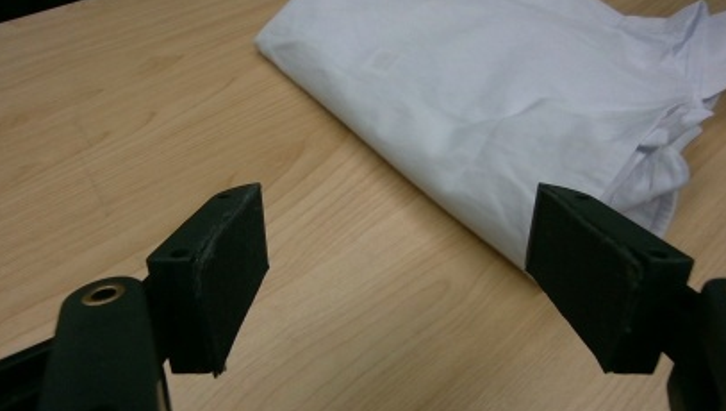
Need to know the nearer one: pixel (x=234, y=304) or the white cloth seen at (x=487, y=92). Reply in plain English. Going with pixel (x=234, y=304).
From the viewpoint of this shot, is pixel (x=339, y=129) under 60 cm away? True or false? true
How much distance separates the camera from pixel (x=261, y=247) (centimeters)? Reply in plain English. Maybe 10 cm.
Tell me the distance between the camera and pixel (x=52, y=193). Answer in centimeters. Reply in plain English. Depth: 23 cm.
Depth to pixel (x=393, y=311), please. Answer in centimeters. Reply in plain English. 18 cm.
What's the straight distance from the white cloth seen at (x=487, y=92) over to pixel (x=261, y=247) (centimeters)? Reply in plain English. Around 16 cm.
What's the depth to pixel (x=231, y=367) (centimeters)? Reply in plain English. Roughly 17 cm from the viewpoint.
